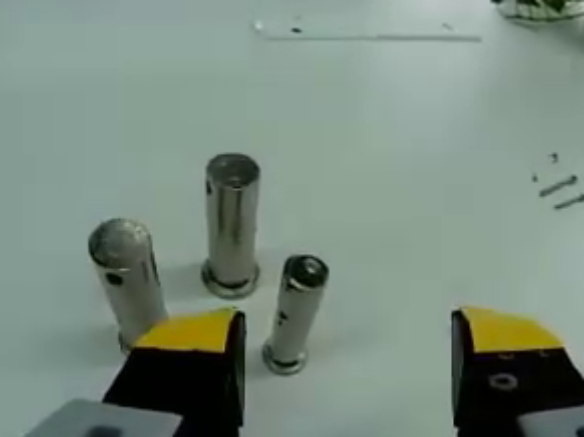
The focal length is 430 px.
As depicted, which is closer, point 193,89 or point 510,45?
point 193,89

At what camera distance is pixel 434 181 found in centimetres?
26.1

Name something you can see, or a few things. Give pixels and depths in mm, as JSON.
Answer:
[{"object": "tallest pin", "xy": [231, 223], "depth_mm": 157}]

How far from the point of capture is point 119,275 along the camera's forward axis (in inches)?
4.51

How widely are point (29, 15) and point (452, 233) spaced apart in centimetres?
44.5

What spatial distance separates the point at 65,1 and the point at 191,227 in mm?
356

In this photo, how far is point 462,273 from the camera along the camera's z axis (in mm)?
210

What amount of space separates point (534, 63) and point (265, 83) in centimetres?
37.0

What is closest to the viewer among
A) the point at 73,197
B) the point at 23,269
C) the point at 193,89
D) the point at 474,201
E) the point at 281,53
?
the point at 23,269

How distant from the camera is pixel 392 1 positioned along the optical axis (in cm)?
52.2

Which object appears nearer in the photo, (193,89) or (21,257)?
(21,257)

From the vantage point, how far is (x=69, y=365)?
149 mm

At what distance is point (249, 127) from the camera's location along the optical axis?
0.893 feet

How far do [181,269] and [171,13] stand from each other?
30.9 cm

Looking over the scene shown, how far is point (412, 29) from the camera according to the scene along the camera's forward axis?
1.469ft

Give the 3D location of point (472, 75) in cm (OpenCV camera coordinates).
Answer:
(18.4, -14.2, 38.6)

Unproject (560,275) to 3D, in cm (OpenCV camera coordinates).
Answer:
(15.5, 4.1, 21.3)

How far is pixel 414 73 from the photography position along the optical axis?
36.8 cm
